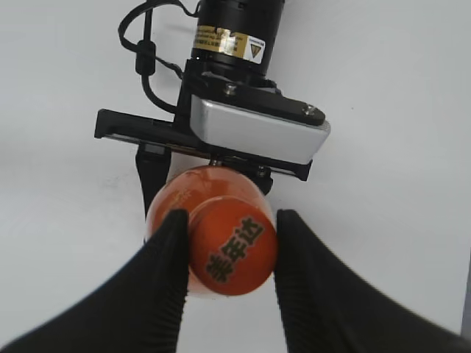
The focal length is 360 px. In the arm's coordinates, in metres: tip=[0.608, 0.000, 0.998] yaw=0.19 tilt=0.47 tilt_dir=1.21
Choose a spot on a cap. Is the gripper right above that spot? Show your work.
Cap: at (235, 247)
Going straight down, the gripper lands at: (233, 240)
Gap right in the picture ≈ -0.003 m
Gap up in the picture ≈ 0.001 m
Picture right, in the arm's axes = (cos(yaw), sin(yaw)) = (cos(0.19), sin(0.19)) = (0.982, 0.189)
Picture up, in the arm's axes = (-sin(yaw), cos(yaw)) = (-0.189, 0.982)
Move = gap right * picture right + gap up * picture up = -0.003 * (0.982, 0.189) + 0.001 * (-0.189, 0.982) = (-0.003, 0.000) m
Goal = tip + move = (0.608, 0.000) + (-0.003, 0.000) = (0.605, 0.000) m
Distance to move = sqrt((-0.003)^2 + 0.000^2) = 0.003 m
Lined up (within 0.02 m)? 0.003 < 0.02, so yes
